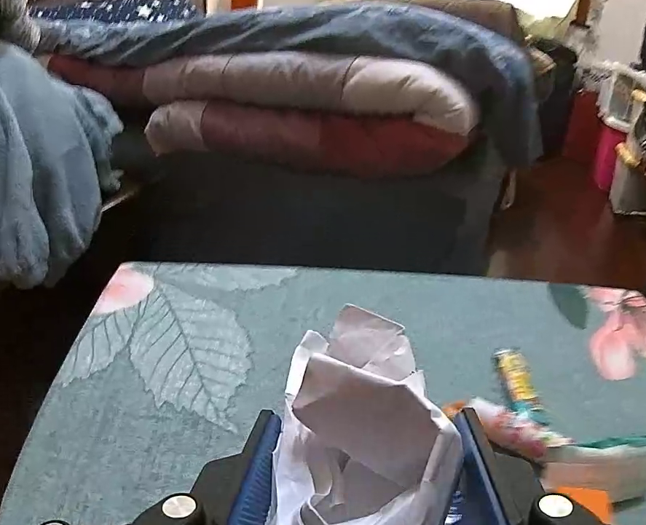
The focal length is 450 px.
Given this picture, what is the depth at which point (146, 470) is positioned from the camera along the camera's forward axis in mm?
239

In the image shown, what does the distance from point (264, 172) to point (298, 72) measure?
0.17 meters

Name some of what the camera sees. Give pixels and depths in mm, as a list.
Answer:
- teal flowered table [168,389]: 298 mm
- bed [299,97]: 623 mm
- crumpled white paper [357,491]: 99 mm

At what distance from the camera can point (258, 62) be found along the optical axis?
637mm

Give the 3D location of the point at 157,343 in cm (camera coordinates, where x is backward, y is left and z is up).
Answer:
(-33.6, 13.3, -6.2)

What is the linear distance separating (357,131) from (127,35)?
55.3 centimetres

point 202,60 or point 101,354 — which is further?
point 202,60

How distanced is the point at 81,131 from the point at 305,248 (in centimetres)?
41.2

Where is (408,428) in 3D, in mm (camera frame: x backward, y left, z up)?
(-101, -20, -40)

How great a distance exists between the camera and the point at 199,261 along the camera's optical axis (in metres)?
0.81

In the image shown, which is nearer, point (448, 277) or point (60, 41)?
point (448, 277)

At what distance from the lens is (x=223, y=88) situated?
0.67 meters

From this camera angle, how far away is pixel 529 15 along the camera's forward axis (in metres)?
2.41

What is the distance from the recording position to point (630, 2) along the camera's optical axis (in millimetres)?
2050

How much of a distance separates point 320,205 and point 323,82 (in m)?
0.18

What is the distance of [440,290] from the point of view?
0.41 meters

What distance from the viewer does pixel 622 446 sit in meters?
0.22

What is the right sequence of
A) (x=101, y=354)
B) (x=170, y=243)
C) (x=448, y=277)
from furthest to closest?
(x=170, y=243) → (x=448, y=277) → (x=101, y=354)
